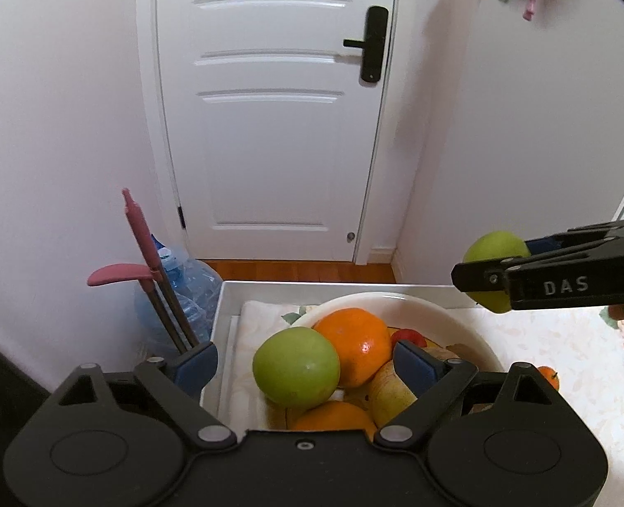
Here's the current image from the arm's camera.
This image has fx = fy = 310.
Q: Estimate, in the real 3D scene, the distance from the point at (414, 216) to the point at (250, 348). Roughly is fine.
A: 108cm
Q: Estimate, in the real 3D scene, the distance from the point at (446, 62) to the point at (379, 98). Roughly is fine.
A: 27cm
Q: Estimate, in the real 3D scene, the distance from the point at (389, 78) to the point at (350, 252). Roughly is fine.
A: 79cm
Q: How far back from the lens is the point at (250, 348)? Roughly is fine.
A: 24cm
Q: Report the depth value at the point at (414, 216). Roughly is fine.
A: 119cm
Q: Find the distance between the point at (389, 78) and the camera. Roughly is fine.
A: 89cm
